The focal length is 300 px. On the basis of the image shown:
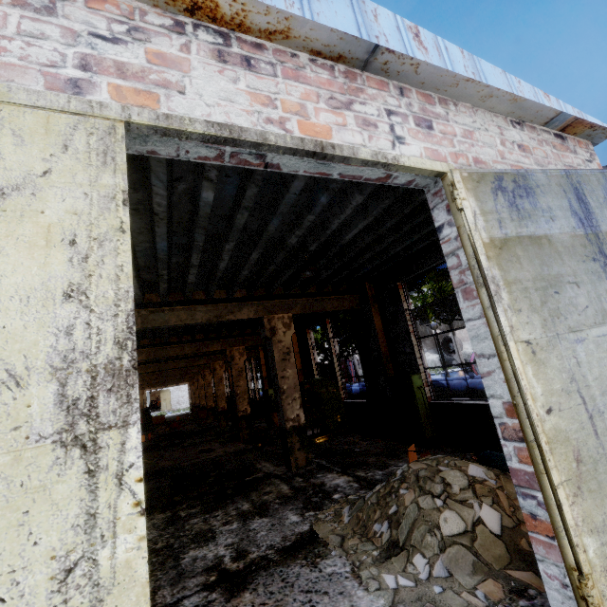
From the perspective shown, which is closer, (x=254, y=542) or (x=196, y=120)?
(x=196, y=120)

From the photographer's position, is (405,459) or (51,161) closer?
(51,161)

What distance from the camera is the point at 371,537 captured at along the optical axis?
3988 millimetres

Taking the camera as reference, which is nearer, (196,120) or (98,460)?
(98,460)

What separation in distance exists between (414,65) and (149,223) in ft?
12.2

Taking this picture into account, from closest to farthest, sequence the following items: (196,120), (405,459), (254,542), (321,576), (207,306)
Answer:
(196,120), (321,576), (254,542), (405,459), (207,306)

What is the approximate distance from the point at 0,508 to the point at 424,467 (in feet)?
15.0

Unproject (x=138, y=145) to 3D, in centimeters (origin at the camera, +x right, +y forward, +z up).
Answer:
(-110, 204, 106)

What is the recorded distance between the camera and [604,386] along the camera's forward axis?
2643 millimetres

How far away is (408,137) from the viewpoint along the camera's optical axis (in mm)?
2885

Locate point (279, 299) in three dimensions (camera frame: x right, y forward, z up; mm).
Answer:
(-720, 9039, 127)

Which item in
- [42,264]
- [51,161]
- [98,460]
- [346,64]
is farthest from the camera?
[346,64]

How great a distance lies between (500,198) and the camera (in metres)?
2.96

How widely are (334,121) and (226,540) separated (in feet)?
18.9

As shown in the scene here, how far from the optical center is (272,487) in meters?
6.55

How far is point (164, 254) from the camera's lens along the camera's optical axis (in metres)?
4.95

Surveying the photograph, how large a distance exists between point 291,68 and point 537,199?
8.80ft

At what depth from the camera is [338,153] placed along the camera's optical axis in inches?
96.1

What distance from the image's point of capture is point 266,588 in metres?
3.41

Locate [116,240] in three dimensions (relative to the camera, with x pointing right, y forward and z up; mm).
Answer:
(-991, 1606, 334)

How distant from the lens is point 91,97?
178cm

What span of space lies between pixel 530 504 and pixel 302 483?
196 inches

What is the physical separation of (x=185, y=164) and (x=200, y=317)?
485 centimetres
